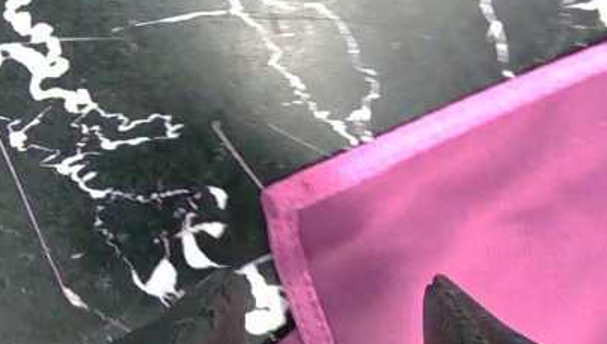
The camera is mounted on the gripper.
Taking depth into account, point (222, 139) and point (163, 71) are 0.02m apart.
The camera sees point (222, 139) at a depth of 0.15m.
Between point (579, 101) and point (154, 184), the greater distance from the camera belongs to point (579, 101).
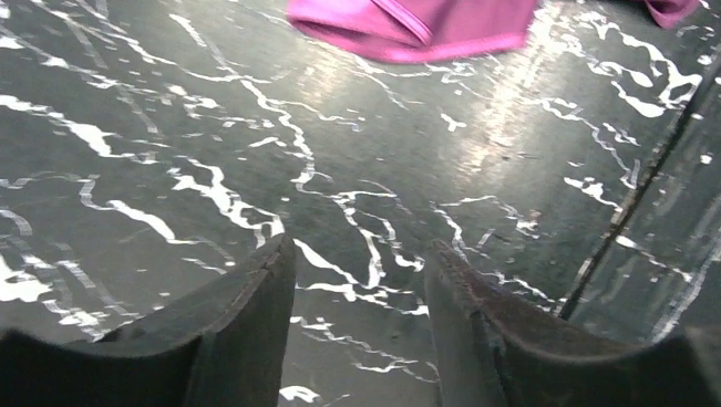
Taking depth into account, point (183, 336) and point (663, 183) are 0.34m apart.
The camera sees point (225, 150) at a depth of 0.33m.
Between point (663, 183) and point (183, 336), the greater distance from the camera belongs to point (663, 183).
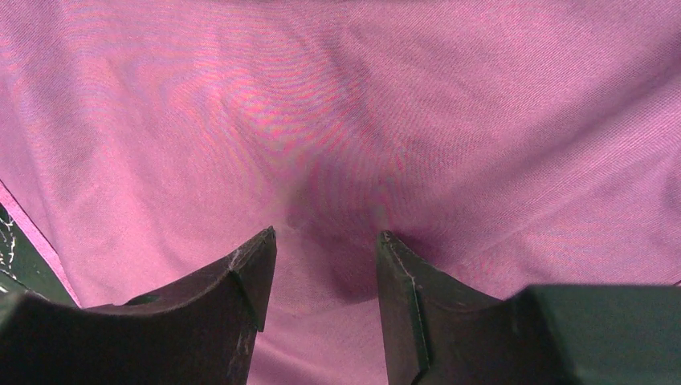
Taking depth into account, point (466, 235) and point (532, 335) are 0.11m apart.
The camera sees point (532, 335) at a depth of 0.04m.
